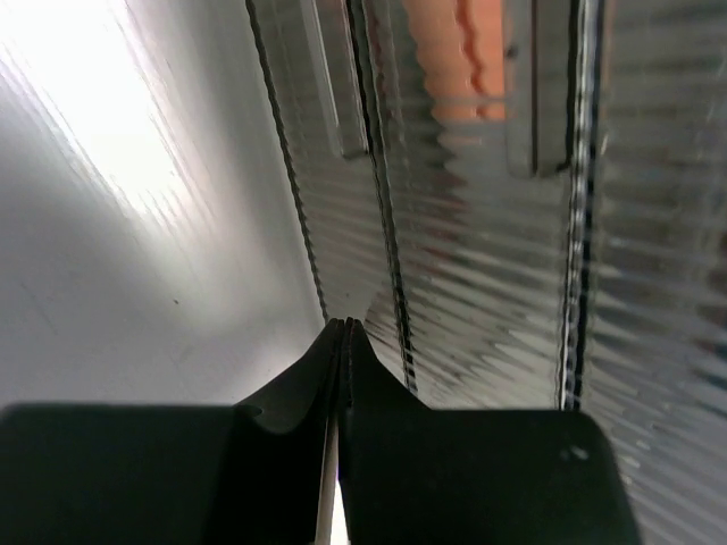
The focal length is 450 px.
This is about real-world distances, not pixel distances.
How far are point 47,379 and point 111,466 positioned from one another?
0.406 feet

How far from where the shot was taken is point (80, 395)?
0.443 ft

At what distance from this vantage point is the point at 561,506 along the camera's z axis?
0.03m

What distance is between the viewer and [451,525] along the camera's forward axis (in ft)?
0.09

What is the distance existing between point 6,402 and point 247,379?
0.07 metres

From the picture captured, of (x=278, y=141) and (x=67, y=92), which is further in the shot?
(x=278, y=141)

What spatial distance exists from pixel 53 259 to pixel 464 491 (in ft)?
0.43

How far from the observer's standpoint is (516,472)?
0.094 feet

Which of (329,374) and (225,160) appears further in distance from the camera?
(225,160)

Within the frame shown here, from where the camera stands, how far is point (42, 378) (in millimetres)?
128

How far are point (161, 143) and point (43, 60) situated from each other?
32mm

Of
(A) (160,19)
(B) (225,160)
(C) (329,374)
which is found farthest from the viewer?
(B) (225,160)

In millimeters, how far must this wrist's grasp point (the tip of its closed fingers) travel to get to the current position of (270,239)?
41

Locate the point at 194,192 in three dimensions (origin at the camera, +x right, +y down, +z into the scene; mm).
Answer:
(-53, -27, 138)

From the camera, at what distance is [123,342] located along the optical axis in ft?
0.45

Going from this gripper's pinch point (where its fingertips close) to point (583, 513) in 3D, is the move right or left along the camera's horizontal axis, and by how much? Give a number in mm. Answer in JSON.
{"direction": "right", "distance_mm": 20}

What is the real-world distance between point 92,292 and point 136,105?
0.181 ft

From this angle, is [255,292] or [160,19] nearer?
[160,19]

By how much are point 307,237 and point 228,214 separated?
0.03 meters

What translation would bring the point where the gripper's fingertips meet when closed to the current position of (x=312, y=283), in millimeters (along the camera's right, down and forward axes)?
(-13, -15, 24)

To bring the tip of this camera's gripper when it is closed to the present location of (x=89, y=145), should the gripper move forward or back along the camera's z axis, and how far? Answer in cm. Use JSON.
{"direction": "back", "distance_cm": 3.1}

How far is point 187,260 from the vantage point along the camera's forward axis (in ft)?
0.47

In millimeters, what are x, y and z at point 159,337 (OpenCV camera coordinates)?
(-67, 19, 144)

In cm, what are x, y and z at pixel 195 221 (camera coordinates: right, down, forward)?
(-5.3, -1.8, 14.1)

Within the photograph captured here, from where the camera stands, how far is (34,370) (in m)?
0.13

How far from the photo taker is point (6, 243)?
0.11m

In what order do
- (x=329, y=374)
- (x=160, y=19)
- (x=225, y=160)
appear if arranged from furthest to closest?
(x=225, y=160)
(x=160, y=19)
(x=329, y=374)
